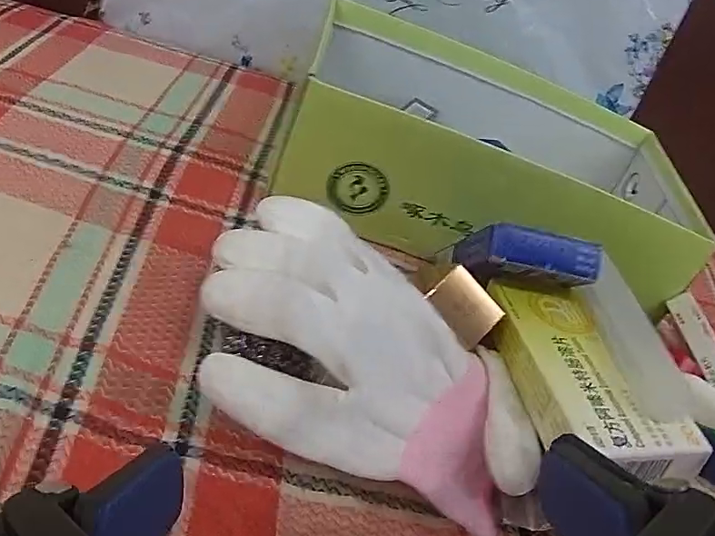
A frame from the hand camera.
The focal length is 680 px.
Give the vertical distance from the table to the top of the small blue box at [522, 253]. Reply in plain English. The top of the small blue box at [522, 253] is 9 centimetres above the table.
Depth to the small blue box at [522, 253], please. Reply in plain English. Measured from the camera, the small blue box at [522, 253] is 30 centimetres away.
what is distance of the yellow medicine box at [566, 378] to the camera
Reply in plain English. The camera sees the yellow medicine box at [566, 378] at a depth of 26 centimetres.
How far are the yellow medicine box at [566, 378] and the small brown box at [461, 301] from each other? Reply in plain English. The distance of the yellow medicine box at [566, 378] from the small brown box at [461, 301] is about 6 centimetres.
